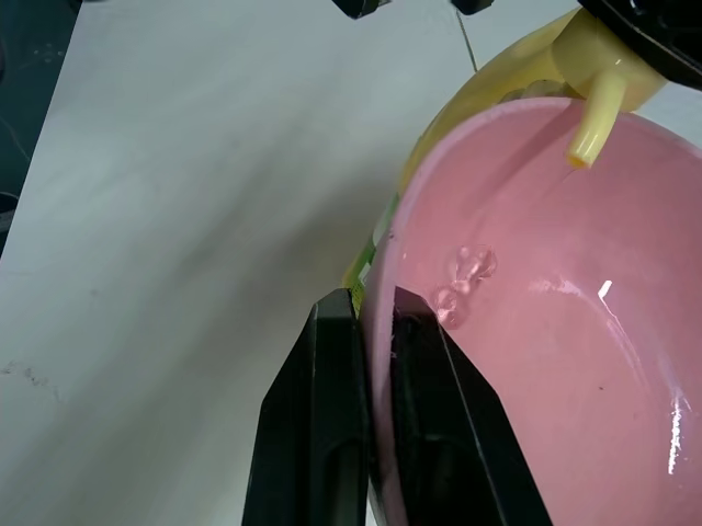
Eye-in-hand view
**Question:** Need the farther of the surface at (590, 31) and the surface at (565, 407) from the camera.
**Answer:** surface at (565, 407)

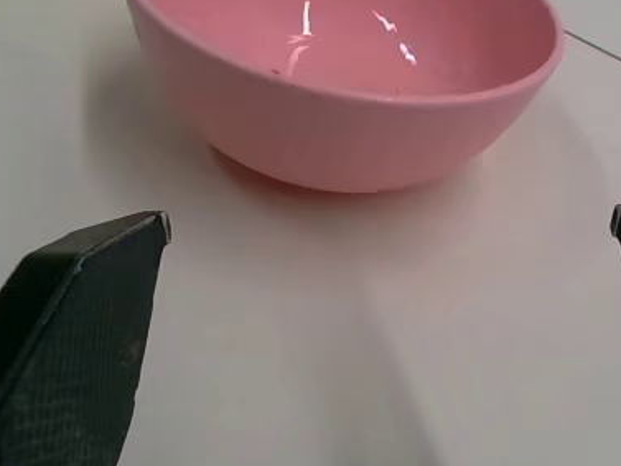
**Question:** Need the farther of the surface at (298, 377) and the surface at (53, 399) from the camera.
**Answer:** surface at (298, 377)

